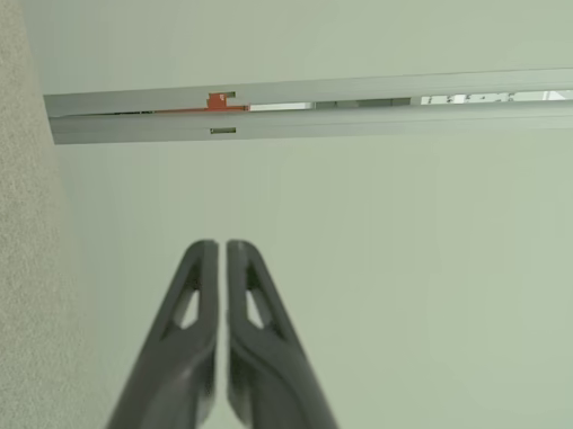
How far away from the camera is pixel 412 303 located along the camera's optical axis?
91.7cm

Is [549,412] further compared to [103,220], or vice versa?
[549,412]

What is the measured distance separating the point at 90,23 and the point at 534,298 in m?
0.77

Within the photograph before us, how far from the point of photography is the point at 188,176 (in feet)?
2.57

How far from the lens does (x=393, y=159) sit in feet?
2.60

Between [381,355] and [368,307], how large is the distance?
0.353 ft

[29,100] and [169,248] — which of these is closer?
[29,100]

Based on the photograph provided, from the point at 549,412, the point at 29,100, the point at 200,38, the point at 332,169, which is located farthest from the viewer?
the point at 549,412

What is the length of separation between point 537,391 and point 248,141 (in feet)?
2.24

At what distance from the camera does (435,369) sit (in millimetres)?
983

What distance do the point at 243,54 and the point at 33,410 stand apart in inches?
20.18

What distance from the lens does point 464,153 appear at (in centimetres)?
79.4

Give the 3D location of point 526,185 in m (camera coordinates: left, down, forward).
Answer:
(-0.334, -0.041, 0.822)

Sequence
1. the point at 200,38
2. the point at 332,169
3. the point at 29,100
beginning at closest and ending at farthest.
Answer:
1. the point at 29,100
2. the point at 200,38
3. the point at 332,169

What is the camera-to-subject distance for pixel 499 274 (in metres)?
0.89

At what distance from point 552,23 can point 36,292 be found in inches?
26.47

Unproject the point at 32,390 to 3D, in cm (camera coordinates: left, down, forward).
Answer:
(15.8, 11.1, 32.2)

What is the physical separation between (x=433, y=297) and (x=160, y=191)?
463 mm

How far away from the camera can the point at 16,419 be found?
0.30m

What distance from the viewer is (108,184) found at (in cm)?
78.0

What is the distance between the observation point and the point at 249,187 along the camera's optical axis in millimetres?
799

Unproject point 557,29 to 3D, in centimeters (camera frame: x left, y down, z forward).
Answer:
(-32.8, -22.6, 71.8)

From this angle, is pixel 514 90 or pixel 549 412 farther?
pixel 549 412
